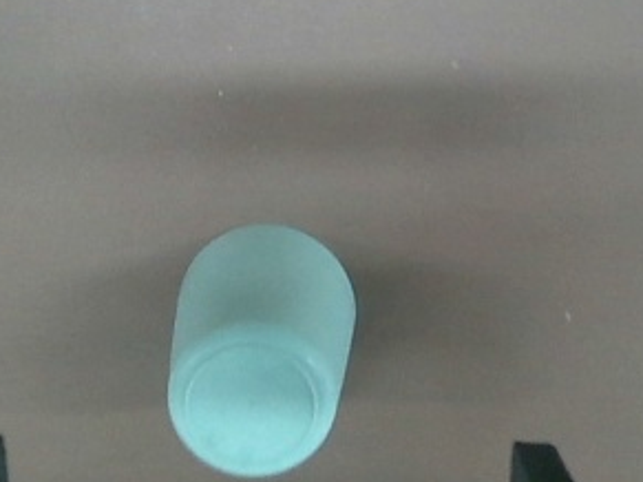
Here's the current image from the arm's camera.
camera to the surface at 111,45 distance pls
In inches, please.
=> approximately 13.2 inches
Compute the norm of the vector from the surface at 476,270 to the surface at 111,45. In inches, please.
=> approximately 6.9 inches
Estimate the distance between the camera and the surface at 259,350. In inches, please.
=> approximately 11.2 inches
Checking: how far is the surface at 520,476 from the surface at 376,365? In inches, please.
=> approximately 9.1 inches
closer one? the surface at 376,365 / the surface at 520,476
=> the surface at 520,476
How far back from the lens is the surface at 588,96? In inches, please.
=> approximately 13.4 inches
